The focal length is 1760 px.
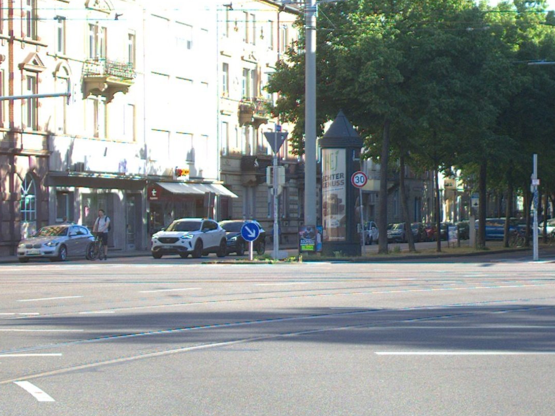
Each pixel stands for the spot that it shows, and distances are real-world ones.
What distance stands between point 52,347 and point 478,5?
5440cm

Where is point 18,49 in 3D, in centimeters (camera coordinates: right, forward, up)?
(-1075, 7307, 650)

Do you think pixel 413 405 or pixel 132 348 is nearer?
pixel 413 405

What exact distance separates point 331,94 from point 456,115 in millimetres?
8654

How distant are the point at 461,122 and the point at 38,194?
718 inches

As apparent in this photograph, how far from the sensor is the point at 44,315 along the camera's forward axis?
74.4ft

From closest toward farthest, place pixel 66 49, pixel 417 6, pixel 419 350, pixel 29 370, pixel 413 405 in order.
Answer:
1. pixel 413 405
2. pixel 29 370
3. pixel 419 350
4. pixel 417 6
5. pixel 66 49

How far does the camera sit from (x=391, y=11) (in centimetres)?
7020

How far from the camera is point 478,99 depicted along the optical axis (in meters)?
68.8

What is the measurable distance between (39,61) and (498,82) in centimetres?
1953

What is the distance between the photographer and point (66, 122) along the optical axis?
7712cm

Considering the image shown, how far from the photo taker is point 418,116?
68579 millimetres

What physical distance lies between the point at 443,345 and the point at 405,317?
12.8ft

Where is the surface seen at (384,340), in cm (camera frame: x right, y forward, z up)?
(112, 1835, -138)

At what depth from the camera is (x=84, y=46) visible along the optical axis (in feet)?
259

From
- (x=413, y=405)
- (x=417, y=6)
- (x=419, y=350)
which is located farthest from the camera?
(x=417, y=6)

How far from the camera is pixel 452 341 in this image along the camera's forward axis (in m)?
18.5

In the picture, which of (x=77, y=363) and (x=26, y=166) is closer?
(x=77, y=363)

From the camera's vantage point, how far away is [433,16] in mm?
69781

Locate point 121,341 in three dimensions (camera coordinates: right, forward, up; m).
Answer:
(-1.61, 18.18, -1.38)

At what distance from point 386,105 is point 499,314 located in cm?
4735

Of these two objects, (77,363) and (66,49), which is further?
(66,49)

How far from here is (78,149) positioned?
78.0m
